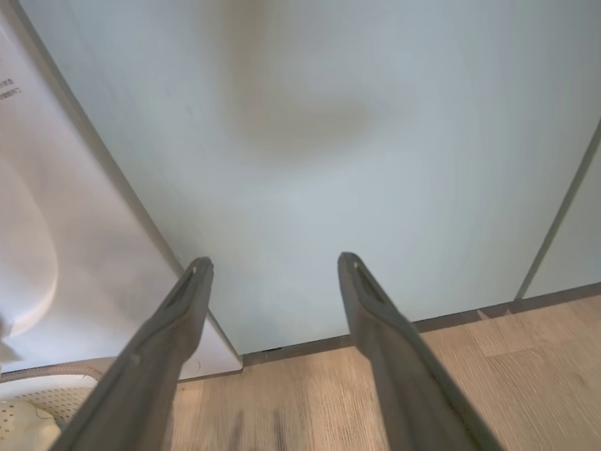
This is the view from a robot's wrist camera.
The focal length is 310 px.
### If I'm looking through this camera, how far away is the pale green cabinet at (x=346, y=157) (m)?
0.268

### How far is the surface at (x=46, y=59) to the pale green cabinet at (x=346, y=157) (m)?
0.227

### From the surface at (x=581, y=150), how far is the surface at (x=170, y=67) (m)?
0.381

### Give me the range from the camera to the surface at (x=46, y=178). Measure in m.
0.231

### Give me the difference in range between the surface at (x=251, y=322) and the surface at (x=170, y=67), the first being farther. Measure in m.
0.213

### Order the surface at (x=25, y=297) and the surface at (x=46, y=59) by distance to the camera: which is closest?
surface at (x=46, y=59)

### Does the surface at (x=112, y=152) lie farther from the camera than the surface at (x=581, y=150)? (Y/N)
N.

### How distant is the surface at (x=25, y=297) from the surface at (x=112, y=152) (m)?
0.265

